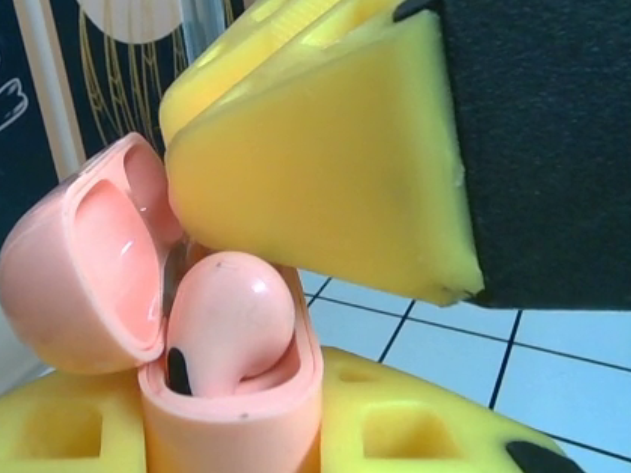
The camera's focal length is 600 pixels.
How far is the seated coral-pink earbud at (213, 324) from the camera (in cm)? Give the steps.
True span: about 1.5 cm
Edges: (167, 324), (294, 324)
Span in pixels = 294 - 167 = 127 px
Distance = focal length * true span / span in pixels = 600 * 1.5 / 127 = 7.1 cm
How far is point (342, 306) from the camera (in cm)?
63.8
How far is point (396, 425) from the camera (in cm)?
6.9
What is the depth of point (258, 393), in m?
0.063
